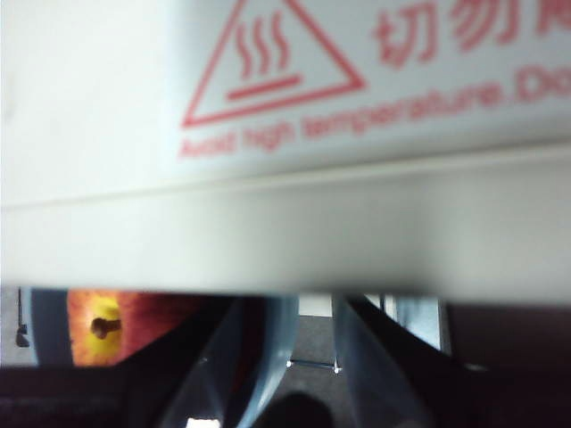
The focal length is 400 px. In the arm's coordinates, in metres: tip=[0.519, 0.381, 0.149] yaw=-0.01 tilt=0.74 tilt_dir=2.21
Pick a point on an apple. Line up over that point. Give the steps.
Apple: pixel (108, 325)
Spot straight below the gripper: (292, 290)
Error right in the image ~ -0.070 m
Error up in the image ~ -0.014 m
Image right, in the arm's axes = (cos(yaw), sin(yaw)) = (cos(-0.01), sin(-0.01)) = (1.000, -0.010)
Image up, in the arm's axes = (-sin(yaw), cos(yaw)) = (0.010, 1.000)
Move = error right * image right + error up * image up = -0.070 * (1.000, -0.010) + (-0.014) * (0.010, 1.000) = (-0.070, -0.013) m
New position = tip + move = (0.519, 0.381) + (-0.070, -0.013) = (0.449, 0.368) m
Distance to move = sqrt((-0.070)**2 + (-0.013)**2) = 0.071 m
Lined up before moving (within 0.02 m)? 0.071 >= 0.02, so no
